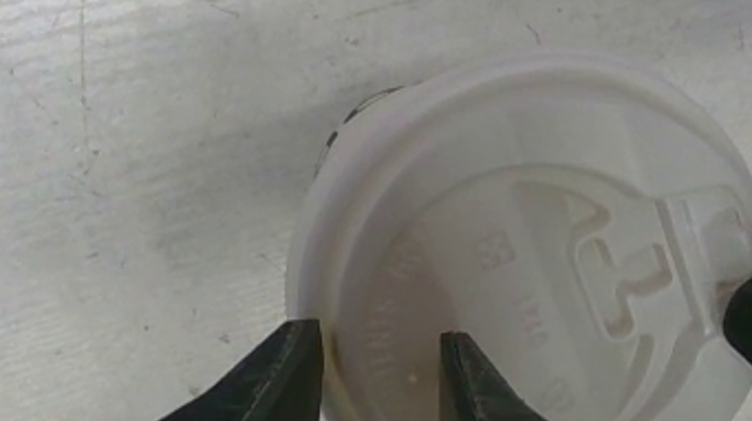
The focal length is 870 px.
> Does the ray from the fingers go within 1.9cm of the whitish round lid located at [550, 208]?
No
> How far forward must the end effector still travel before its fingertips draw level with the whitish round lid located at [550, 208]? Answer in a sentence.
In the pointing direction, the distance still to close between the jaws and the whitish round lid located at [550, 208] is 1.7cm.
